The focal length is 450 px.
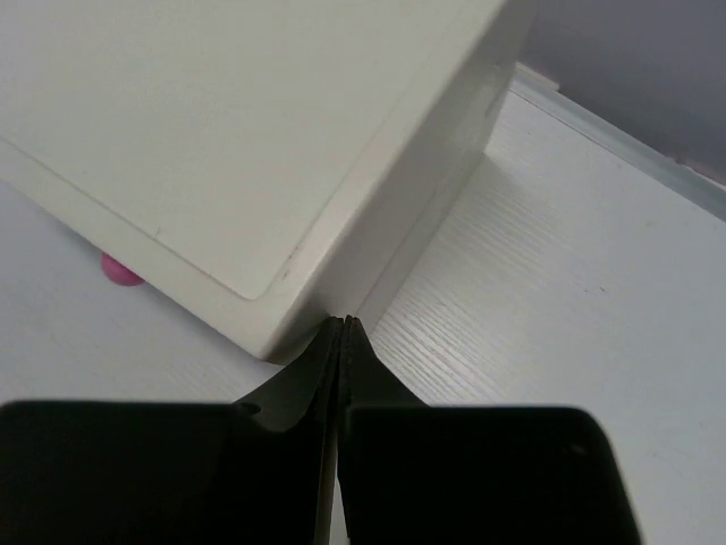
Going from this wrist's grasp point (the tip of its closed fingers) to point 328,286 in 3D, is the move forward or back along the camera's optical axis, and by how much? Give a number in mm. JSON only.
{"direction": "back", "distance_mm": 24}

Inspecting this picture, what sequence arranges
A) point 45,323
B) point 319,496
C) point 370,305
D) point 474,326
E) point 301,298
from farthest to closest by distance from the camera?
point 45,323, point 474,326, point 370,305, point 301,298, point 319,496

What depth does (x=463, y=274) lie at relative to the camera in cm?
27.1

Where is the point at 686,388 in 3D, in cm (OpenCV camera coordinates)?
(18.2, 6.1, 24.7)

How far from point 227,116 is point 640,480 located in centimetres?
26.9

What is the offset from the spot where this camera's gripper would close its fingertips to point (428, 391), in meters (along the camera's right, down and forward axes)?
(0.044, 0.048, 0.107)

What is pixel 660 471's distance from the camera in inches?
9.36

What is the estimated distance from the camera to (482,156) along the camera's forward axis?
290 millimetres

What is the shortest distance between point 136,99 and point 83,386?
0.705 ft

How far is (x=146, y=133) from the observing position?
0.415ft

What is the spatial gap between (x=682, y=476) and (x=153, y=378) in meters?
0.305

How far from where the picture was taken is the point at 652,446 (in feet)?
0.790

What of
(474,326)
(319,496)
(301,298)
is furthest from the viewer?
(474,326)

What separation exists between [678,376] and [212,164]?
0.268 m

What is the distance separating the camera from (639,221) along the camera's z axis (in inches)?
10.72

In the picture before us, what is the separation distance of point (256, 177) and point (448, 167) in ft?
0.329

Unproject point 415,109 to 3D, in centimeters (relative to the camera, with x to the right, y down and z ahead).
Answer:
(1.4, -4.6, 12.0)

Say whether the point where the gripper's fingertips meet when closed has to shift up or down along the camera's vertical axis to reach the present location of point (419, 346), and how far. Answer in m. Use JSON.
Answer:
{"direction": "down", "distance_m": 0.023}

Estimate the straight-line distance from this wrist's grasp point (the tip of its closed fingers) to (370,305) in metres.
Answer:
0.059

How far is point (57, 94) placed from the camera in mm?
134

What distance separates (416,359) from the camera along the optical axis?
261 mm

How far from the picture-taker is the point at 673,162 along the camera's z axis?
11.10 inches

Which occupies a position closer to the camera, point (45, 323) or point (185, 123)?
point (185, 123)

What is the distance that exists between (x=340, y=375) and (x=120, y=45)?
0.399 feet

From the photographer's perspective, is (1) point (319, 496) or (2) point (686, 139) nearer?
(1) point (319, 496)

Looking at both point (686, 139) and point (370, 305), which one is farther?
point (686, 139)

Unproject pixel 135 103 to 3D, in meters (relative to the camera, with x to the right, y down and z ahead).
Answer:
(-0.067, -0.052, 0.129)
